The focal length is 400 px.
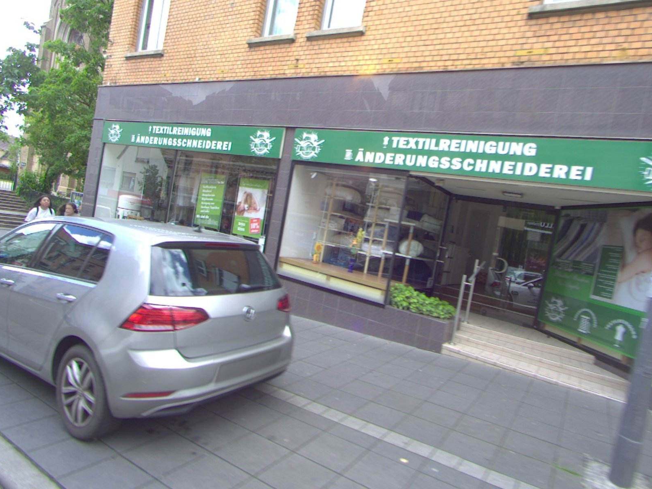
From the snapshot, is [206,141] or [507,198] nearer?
[507,198]

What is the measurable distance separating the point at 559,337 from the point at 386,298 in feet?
9.47

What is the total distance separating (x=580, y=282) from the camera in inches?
260

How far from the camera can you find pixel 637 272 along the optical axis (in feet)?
16.8

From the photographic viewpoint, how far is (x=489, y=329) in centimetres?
619

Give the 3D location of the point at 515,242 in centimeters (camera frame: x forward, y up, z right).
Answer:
(1127, 6, 544)

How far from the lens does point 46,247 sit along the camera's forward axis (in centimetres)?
336

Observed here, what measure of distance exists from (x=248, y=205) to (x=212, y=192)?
1.20 meters

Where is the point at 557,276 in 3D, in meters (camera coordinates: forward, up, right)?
(6.67, -0.52, 3.96)

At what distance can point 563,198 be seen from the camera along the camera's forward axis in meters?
5.93

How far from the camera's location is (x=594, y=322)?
570cm

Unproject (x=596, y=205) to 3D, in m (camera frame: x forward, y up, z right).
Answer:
(5.99, 0.58, 4.15)

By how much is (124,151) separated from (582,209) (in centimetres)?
1137

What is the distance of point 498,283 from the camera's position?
1155 centimetres

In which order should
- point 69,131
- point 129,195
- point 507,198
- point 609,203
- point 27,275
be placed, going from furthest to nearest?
point 69,131 → point 129,195 → point 507,198 → point 609,203 → point 27,275

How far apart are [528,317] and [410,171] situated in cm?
398

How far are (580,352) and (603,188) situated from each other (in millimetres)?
2425

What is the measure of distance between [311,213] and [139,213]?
5960mm

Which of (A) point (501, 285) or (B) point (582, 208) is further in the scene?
(A) point (501, 285)

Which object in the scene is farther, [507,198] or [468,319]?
[507,198]

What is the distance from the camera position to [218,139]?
28.1ft

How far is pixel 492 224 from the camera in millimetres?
12774

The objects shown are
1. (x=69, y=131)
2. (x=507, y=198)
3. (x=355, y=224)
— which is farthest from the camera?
(x=69, y=131)
